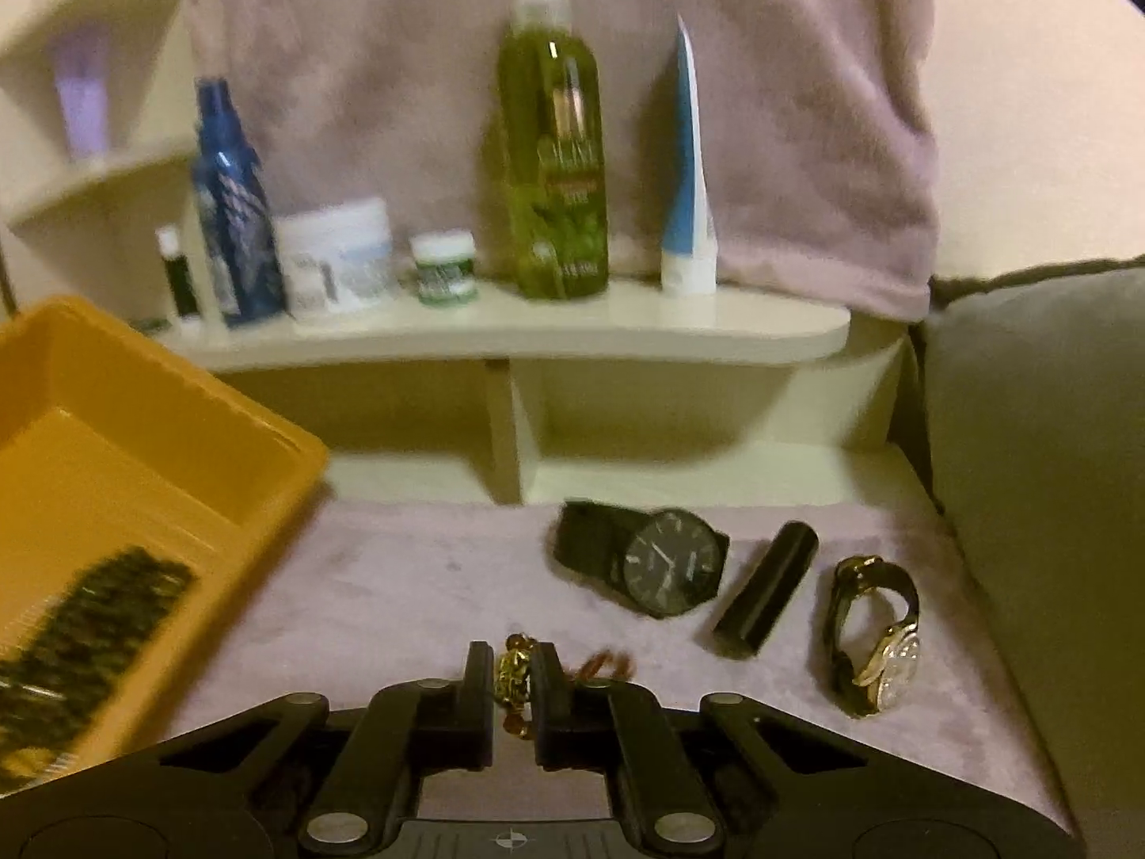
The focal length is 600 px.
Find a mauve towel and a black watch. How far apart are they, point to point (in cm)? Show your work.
Mauve towel: at (359, 75), depth ≈ 24.7 cm
Black watch: at (663, 559), depth ≈ 22.1 cm
Offset in the image plane ≈ 28.6 cm
Depth offset = 24.7 - 22.1 = 2.6 cm
Straight-line distance = sqrt(offset in the image plane^2 + depth offset^2) = sqrt(28.6^2 + 2.6^2) = 28.7 cm
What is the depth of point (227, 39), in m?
0.237
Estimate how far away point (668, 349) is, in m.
0.232
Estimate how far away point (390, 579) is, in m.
0.258
